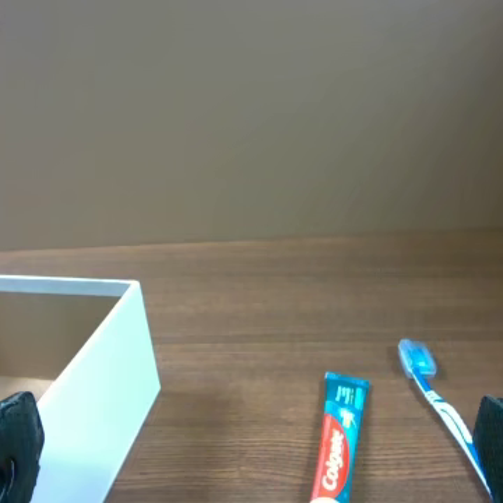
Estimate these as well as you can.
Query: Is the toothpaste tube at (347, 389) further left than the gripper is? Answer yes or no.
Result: No
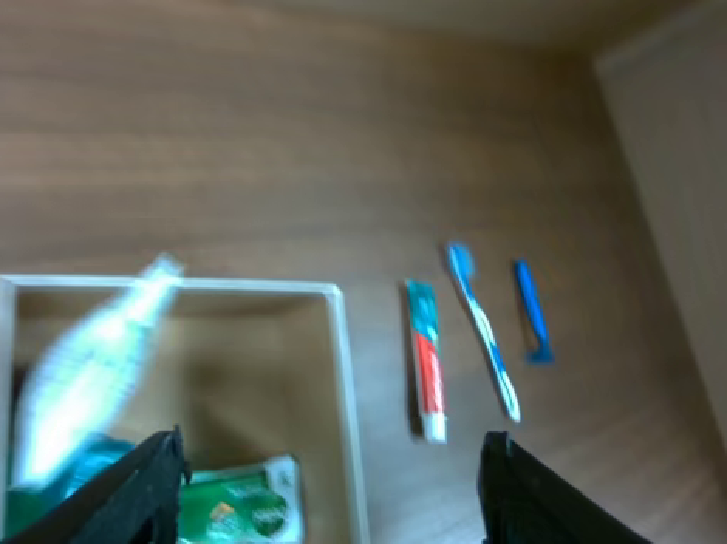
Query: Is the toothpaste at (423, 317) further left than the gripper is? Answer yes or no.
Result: No
